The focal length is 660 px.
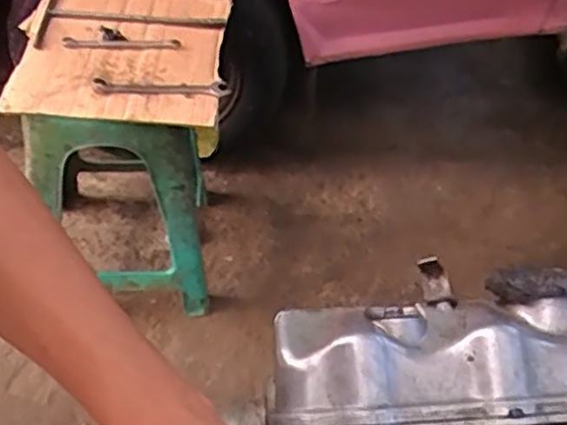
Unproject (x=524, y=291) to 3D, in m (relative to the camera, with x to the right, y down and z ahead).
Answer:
(0.133, 0.043, 0.364)

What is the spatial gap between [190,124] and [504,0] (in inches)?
24.54

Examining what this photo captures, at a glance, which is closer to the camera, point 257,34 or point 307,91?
point 257,34

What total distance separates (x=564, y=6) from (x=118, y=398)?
1164 mm

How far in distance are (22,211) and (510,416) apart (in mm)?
256

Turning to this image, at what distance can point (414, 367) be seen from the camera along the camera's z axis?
13.43 inches

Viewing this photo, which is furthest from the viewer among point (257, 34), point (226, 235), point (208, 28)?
point (226, 235)

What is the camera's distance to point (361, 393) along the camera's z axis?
1.085 feet

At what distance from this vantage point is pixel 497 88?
1787 millimetres

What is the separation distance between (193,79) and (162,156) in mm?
126

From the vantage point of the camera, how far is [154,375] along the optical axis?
30.4cm

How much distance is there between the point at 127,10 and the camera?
3.715 feet

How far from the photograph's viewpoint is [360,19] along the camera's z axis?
119.2 cm

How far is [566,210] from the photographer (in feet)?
5.07

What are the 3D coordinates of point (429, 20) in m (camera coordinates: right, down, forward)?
(0.264, -0.346, 1.193)

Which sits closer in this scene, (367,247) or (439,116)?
(367,247)

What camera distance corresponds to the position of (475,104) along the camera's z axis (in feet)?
5.53

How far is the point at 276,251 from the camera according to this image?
1.39 m

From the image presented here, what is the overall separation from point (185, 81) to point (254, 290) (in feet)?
1.61

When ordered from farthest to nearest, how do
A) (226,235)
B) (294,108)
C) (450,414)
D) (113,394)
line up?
(294,108) > (226,235) > (450,414) > (113,394)

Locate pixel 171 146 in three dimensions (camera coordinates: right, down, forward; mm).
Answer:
(-170, -100, 1011)

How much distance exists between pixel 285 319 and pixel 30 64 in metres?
0.80

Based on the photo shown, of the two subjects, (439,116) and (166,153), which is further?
(439,116)
